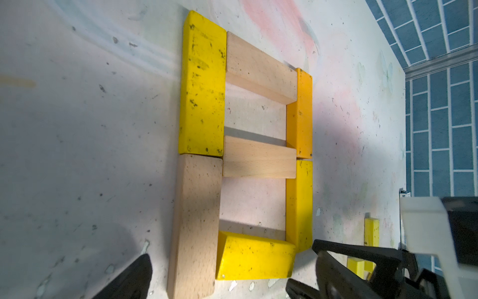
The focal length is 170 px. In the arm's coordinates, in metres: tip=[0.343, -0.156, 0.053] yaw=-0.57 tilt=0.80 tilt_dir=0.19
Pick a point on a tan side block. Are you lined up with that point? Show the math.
Tan side block: pixel (193, 227)
Spot straight below the gripper: (211, 239)
Offset right in the image ≈ -0.013 m
Offset up in the image ≈ 0.011 m
Image right, in the arm's axes = (cos(yaw), sin(yaw)) = (cos(-0.57), sin(-0.57)) = (0.842, -0.540)
Image up, in the arm's axes = (-sin(yaw), cos(yaw)) = (0.540, 0.842)
Move = offset right × image right + offset up × image up = -0.013 × (0.842, -0.540) + 0.011 × (0.540, 0.842) = (-0.005, 0.016) m
Goal = tip + move = (0.343, -0.156) + (-0.005, 0.016) = (0.338, -0.140) m
Distance to move = √((-0.005)² + 0.016²) = 0.017 m
Lined up (within 0.02 m)? 0.017 < 0.02, so yes
